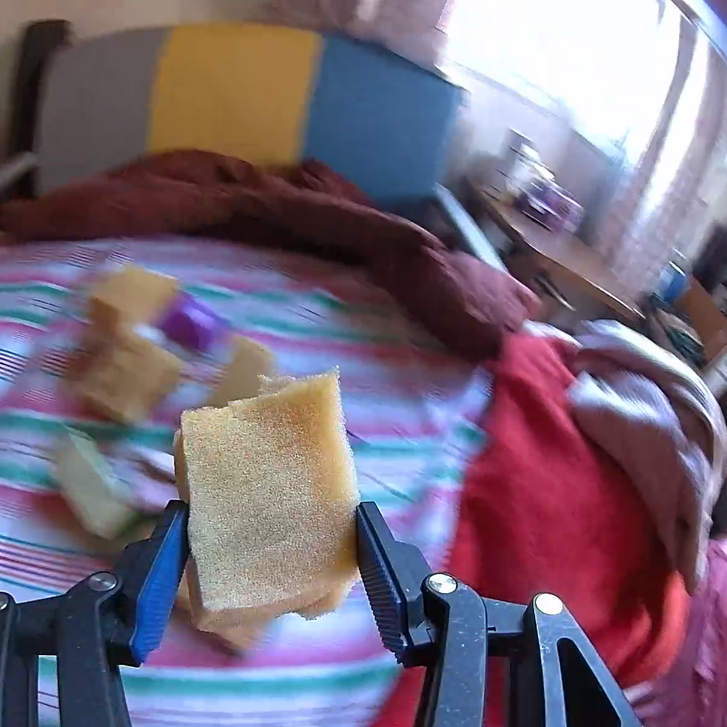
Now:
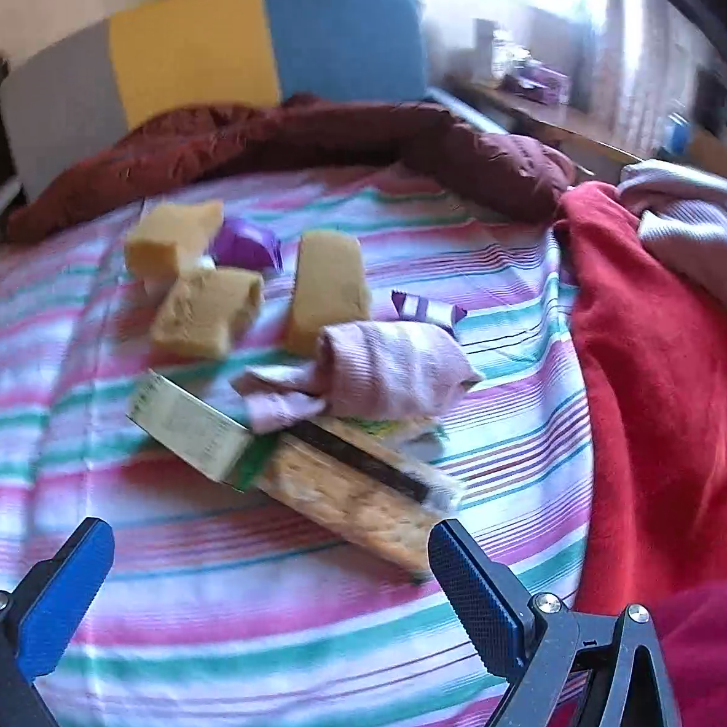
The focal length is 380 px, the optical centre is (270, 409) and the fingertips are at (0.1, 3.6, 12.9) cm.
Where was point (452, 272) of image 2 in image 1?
[366, 396]
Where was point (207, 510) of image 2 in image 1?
[92, 552]
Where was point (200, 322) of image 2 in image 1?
[121, 391]
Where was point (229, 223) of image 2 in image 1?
[178, 299]
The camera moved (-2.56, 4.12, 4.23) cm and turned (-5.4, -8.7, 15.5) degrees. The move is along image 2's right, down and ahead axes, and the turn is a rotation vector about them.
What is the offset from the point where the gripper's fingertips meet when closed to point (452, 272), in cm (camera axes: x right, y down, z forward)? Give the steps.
Same point in image 1: (366, 396)
Lens distortion: too large to triangulate
Depth by eye ≈ 27.6 cm
Right of the camera ≈ 15.3 cm
Down from the camera ≈ -11.5 cm
Offset = (right, down, depth) - fingertips = (15.3, -11.5, 27.6) - (0.1, 3.6, 12.9) = (15.2, -15.1, 14.7) cm
Between the fingers? no
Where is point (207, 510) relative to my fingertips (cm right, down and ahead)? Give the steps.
Same point in image 1: (92, 552)
Lens distortion: too large to triangulate
Depth by eye ≈ 19.8 cm
Right of the camera ≈ -3.4 cm
Down from the camera ≈ 5.4 cm
Offset = (right, down, depth) - fingertips = (-3.4, 5.4, 19.8) - (0.1, 3.6, 12.9) = (-3.5, 1.8, 6.9) cm
Between the fingers? no
